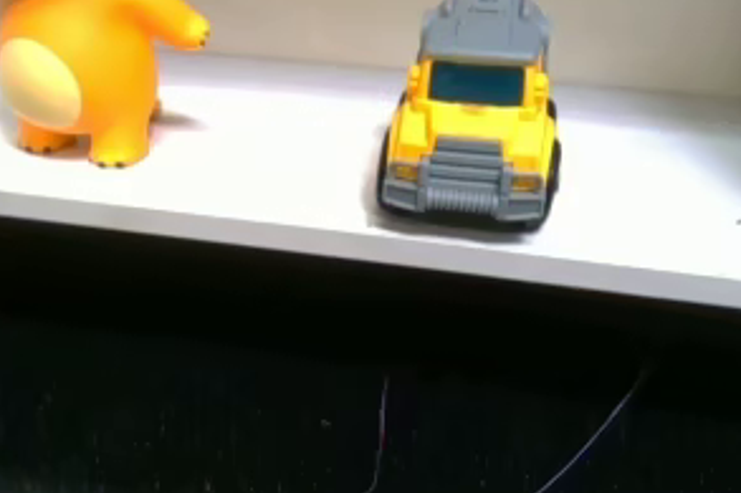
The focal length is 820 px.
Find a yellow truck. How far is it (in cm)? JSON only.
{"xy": [476, 107], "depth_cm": 26.8}
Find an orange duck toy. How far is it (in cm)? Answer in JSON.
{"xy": [64, 11], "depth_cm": 30.6}
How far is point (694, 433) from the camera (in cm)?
34.8
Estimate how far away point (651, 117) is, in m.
0.396
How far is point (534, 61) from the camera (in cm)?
26.6
